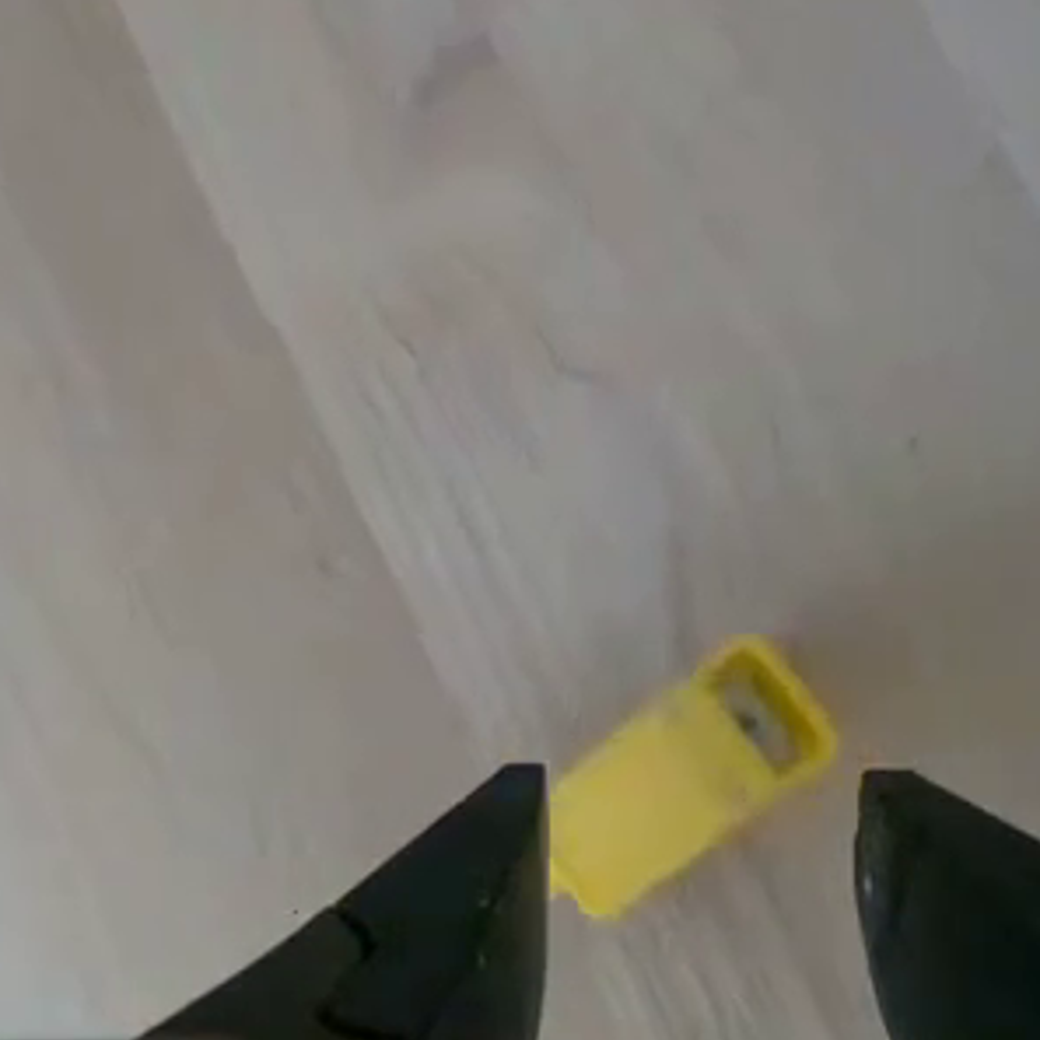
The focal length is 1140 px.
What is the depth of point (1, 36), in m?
0.172
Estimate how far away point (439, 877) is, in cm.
8.0
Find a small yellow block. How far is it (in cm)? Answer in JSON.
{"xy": [730, 744], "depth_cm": 13.2}
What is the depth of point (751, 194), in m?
0.139
